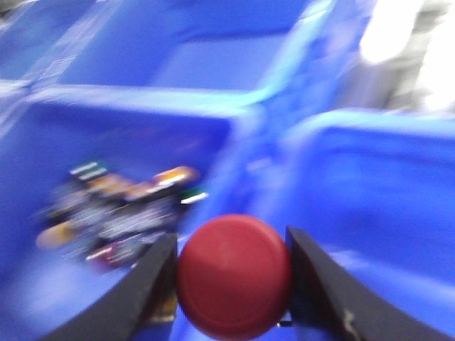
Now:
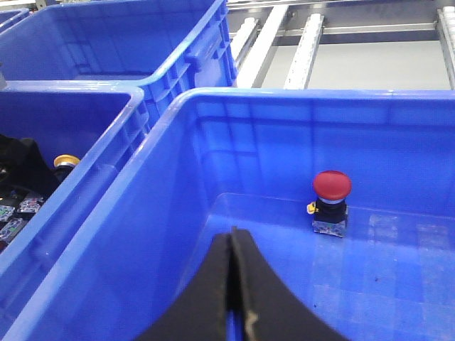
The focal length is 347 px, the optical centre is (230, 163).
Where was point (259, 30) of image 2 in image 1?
out of view
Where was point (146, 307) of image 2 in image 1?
out of view
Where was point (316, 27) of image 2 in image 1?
out of view
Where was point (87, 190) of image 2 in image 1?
hidden
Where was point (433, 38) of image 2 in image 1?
out of view
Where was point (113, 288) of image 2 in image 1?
out of view
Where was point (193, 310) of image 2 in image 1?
on the gripper
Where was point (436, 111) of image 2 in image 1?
out of view
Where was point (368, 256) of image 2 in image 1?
out of view
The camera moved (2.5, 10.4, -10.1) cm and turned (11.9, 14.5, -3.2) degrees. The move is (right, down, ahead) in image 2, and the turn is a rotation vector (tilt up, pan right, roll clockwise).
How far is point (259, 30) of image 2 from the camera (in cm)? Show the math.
Match in image 1: out of view, so can't triangulate
Depth by eye ≈ 86.8 cm
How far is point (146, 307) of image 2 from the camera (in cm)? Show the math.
Match in image 1: out of view, so can't triangulate
Depth by eye ≈ 31.4 cm
